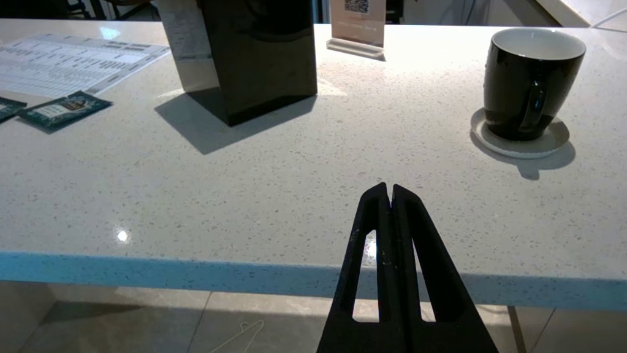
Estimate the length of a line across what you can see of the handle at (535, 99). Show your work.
Real size ≈ 5.0 cm
Opposite edges: (528, 131), (540, 82)
Size in the image = sqrt((540 - 528)^2 + (131 - 82)^2) = 50 px
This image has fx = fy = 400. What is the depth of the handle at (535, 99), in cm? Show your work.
Depth = focal length * real size / size in the image = 400 * 5.0 / 50 = 40.0 cm
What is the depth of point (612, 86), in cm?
56.0
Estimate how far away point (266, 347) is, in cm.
122.9
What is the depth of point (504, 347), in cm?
119.3
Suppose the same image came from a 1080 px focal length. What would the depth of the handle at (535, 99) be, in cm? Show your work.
Depth = focal length * real size / size in the image = 1080 * 5.0 / 50 = 108.0 cm
